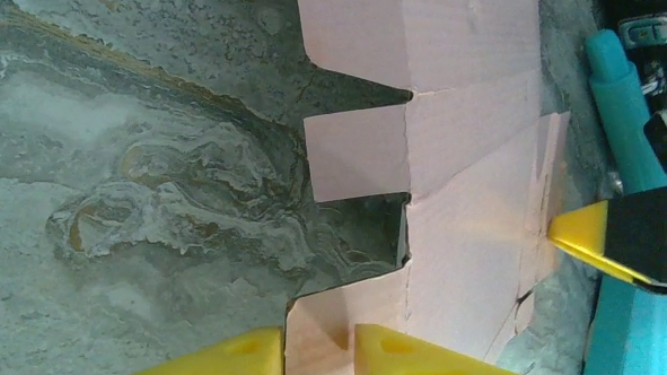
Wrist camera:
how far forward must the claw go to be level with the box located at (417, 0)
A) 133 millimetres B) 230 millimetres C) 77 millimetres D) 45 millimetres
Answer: C
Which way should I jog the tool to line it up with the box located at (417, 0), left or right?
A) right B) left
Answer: A
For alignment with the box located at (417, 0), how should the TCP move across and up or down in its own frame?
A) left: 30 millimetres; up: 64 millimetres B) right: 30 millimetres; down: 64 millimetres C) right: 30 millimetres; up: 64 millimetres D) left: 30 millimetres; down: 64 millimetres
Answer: C
